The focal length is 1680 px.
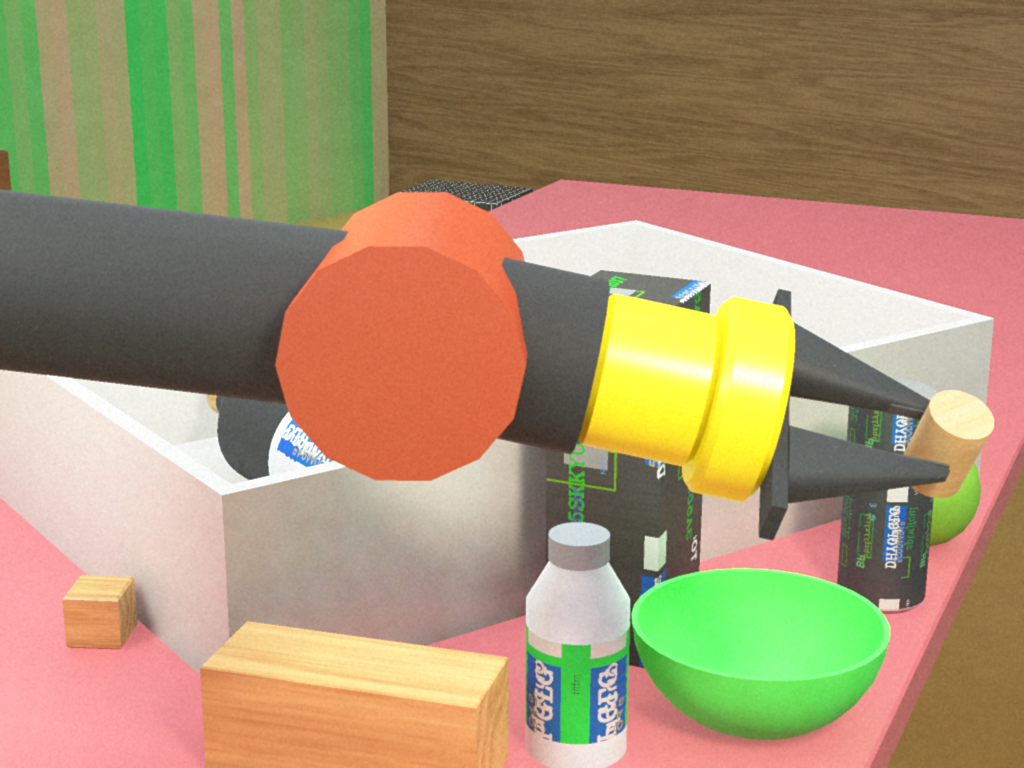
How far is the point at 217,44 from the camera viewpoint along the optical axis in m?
4.782

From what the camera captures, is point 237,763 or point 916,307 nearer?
point 237,763

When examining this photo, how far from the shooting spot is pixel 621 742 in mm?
843

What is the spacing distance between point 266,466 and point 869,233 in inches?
43.15

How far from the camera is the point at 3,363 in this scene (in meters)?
0.637

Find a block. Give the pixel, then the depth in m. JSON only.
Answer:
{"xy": [350, 703], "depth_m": 0.798}

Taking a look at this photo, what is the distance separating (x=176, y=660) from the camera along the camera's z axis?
94.6 cm

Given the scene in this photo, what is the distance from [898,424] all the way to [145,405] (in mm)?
575

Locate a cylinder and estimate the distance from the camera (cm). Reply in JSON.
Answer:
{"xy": [951, 438], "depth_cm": 63.6}

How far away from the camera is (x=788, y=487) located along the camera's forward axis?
0.620m

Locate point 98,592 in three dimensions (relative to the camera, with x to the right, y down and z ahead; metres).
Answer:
(-0.235, 0.119, 0.956)

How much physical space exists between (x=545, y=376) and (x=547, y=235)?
834mm

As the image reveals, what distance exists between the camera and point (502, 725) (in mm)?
829

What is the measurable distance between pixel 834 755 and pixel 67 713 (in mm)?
400

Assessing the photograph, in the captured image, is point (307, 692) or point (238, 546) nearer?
point (307, 692)

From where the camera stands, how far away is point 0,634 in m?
0.976

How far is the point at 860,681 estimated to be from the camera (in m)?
0.831

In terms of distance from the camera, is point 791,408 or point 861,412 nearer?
point 861,412

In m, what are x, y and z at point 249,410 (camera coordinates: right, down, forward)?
(-0.178, 0.018, 1.140)
